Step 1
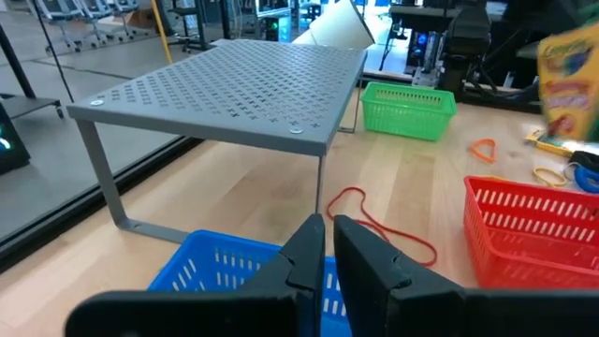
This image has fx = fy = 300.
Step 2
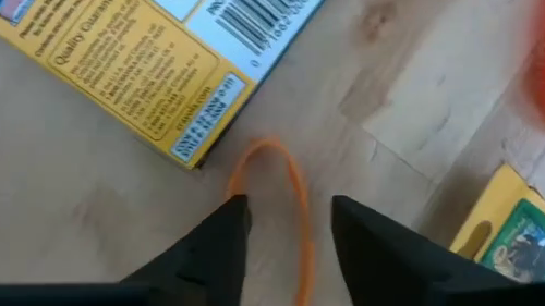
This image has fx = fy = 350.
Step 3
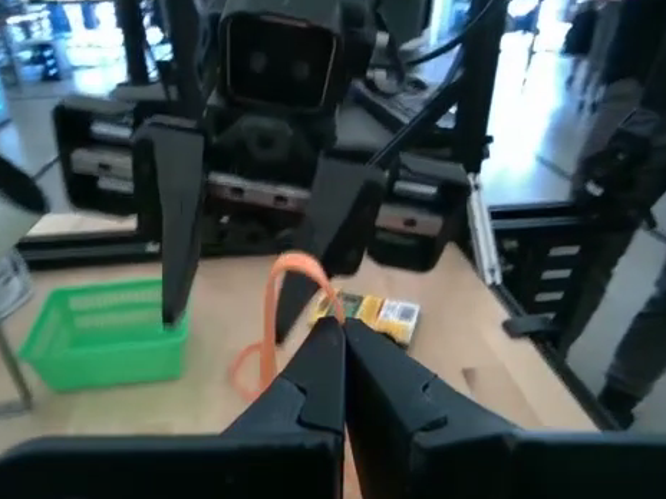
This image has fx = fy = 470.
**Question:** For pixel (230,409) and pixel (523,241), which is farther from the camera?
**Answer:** Pixel (523,241).

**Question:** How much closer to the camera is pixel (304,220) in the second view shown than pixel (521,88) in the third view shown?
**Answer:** 431.9 centimeters.

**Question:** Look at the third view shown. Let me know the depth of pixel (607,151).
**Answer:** 69.3 centimeters.

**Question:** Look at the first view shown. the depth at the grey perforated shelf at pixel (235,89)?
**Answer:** 28.4 centimeters.

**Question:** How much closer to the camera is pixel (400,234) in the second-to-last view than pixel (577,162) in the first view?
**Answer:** 36.2 centimeters.

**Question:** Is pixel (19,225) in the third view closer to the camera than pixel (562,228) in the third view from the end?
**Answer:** No.

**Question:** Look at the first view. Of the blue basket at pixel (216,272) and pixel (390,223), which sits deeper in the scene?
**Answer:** Pixel (390,223).

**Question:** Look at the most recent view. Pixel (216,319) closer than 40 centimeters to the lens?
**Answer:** No.

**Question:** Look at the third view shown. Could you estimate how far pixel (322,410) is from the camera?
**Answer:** 6.4 centimeters.

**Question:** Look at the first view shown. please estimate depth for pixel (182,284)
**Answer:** 21.7 centimeters.

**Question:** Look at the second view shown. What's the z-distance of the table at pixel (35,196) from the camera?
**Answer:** 9.7 centimeters.

